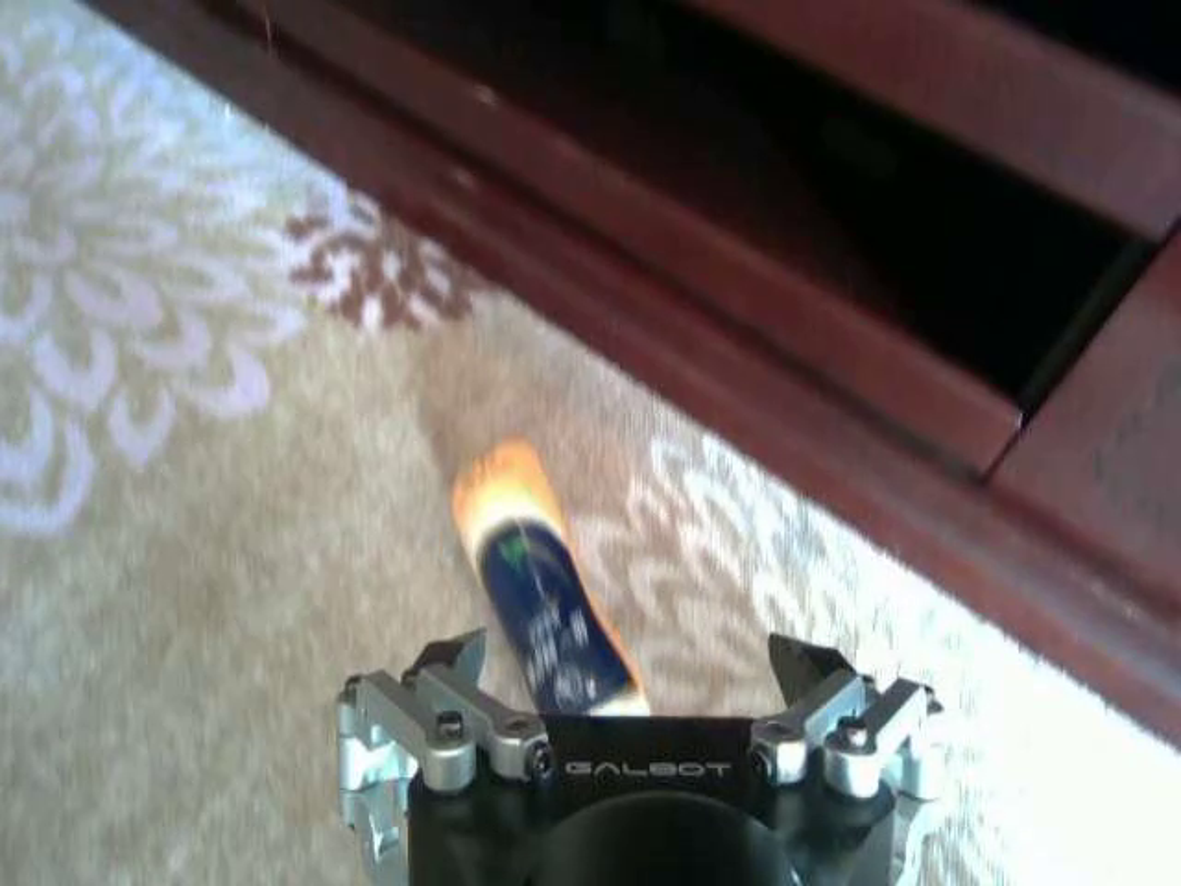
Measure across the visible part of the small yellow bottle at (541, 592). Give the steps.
True size ≈ 5.2 cm
Edge pixels: (496, 613), (579, 575)
Size in the image = √((579 − 496)² + (613 − 575)²) = 91 px
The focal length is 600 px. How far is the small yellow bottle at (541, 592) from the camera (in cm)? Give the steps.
Depth = focal length × true size / size in the image = 600 × 5.2 / 91 = 34.3 cm
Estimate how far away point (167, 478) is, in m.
0.40
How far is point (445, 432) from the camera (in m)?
0.47
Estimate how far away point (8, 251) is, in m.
0.48
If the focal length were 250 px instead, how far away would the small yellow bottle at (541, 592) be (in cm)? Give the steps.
Depth = focal length × true size / size in the image = 250 × 5.2 / 91 = 14.3 cm
